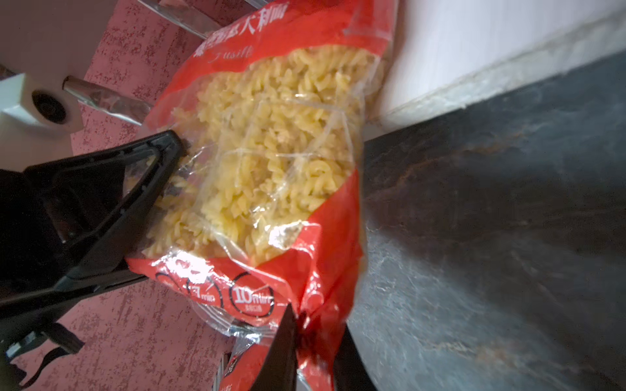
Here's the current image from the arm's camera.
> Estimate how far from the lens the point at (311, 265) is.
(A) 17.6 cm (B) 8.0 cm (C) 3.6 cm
B
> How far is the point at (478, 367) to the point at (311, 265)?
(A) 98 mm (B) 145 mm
A
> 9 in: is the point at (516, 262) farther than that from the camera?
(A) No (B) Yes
A
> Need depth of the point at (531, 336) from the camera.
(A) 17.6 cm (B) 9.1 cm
B
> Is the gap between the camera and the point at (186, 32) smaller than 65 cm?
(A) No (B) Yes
B
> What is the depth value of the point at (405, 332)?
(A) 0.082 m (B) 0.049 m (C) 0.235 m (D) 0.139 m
D
